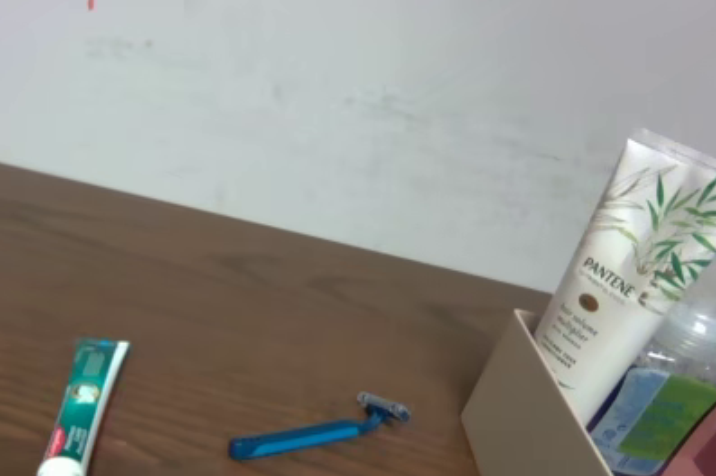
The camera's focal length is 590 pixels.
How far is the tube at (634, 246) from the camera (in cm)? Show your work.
Real size ≈ 12.6 cm
Edge pixels: (545, 360), (706, 156)
Size in the image = √((706 - 545)² + (360 - 156)²) = 260 px
Depth = focal length × real size / size in the image = 590 × 12.6 / 260 = 28.6 cm
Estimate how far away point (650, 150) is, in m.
0.287
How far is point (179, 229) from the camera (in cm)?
55.6
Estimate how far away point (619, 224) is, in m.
0.297
